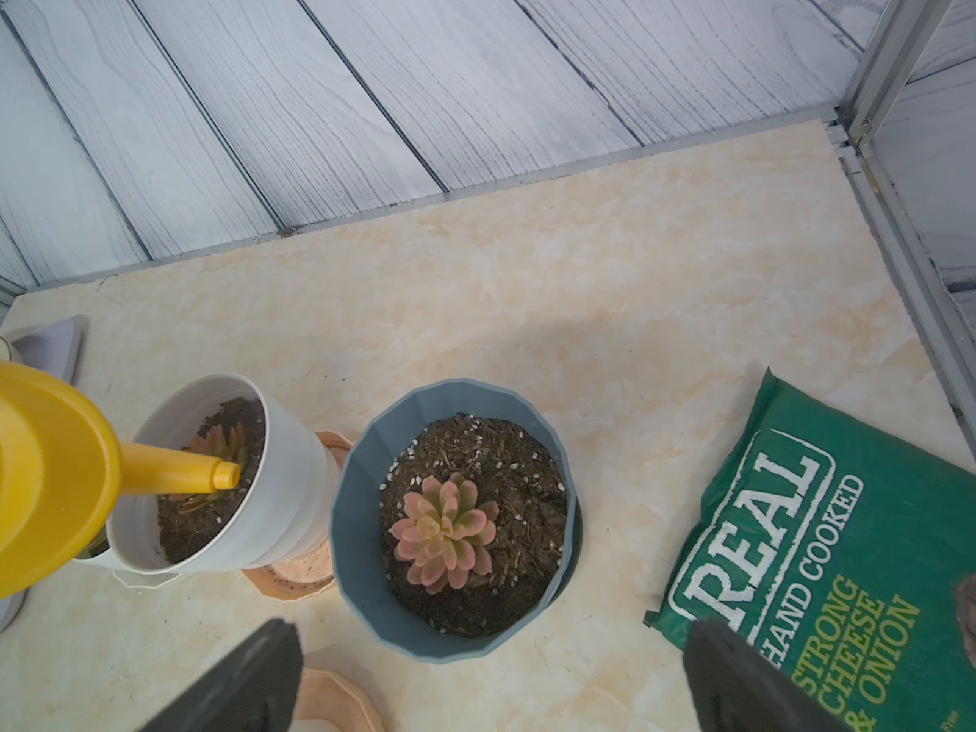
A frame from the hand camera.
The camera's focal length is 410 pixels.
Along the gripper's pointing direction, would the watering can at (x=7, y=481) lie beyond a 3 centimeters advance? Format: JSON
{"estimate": true}

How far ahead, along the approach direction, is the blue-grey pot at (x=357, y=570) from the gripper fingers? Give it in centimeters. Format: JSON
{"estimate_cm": 10.1}

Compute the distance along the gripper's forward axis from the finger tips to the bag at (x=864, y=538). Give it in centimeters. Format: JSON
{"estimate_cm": 12.2}

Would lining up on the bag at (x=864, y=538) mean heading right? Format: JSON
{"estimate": true}

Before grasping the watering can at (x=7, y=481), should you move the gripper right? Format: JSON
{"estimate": false}

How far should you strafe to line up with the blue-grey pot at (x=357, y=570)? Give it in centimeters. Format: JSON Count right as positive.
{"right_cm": -7.8}

